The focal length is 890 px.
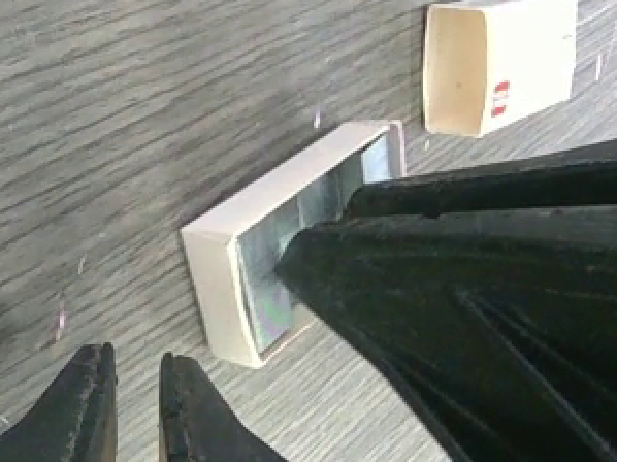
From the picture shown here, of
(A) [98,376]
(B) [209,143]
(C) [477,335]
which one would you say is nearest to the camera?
(A) [98,376]

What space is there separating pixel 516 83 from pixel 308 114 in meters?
0.066

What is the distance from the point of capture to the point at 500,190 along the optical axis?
0.174 m

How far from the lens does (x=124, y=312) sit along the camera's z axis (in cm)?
16.2

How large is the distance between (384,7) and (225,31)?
0.056m

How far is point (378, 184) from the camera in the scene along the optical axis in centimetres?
18.8

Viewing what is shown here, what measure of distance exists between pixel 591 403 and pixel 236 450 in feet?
0.235

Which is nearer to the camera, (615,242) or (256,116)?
(615,242)

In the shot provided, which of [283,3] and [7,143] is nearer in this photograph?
[7,143]

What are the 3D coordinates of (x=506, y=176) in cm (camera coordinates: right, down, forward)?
(3.5, -1.0, 17.3)

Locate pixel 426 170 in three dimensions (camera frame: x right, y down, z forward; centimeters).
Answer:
(2.9, -1.6, 24.3)

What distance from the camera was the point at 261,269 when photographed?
17.3 cm

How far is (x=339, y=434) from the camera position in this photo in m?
0.232

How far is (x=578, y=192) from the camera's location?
16.8 cm

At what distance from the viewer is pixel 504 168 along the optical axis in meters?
0.178

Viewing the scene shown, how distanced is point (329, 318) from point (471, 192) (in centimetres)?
3.6

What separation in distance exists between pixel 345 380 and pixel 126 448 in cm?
7.6

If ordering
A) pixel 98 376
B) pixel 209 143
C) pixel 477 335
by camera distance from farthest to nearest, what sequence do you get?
pixel 209 143, pixel 477 335, pixel 98 376

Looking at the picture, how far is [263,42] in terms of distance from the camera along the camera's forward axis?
0.182 m

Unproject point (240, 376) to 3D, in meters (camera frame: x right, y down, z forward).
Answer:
(-0.015, 0.032, 0.195)

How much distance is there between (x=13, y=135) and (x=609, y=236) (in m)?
0.090

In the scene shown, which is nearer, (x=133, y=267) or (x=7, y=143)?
(x=7, y=143)

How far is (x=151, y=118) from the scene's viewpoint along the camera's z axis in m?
0.160
